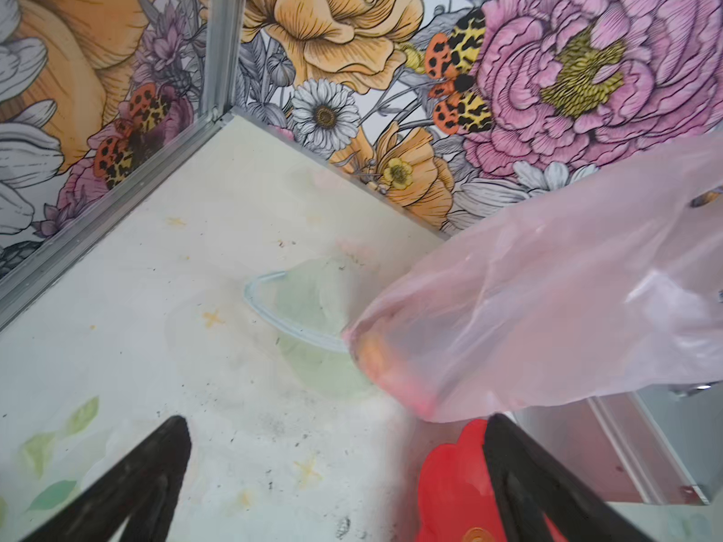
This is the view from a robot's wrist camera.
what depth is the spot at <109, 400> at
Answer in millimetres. 267 mm.
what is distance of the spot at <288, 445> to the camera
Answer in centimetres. 31.8 cm.
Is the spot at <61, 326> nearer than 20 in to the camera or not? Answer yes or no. Yes.
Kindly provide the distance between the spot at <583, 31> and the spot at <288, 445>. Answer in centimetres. 57.5 cm.
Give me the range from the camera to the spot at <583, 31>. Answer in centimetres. 39.0 cm.
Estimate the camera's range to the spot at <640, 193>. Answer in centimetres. 21.5 cm.
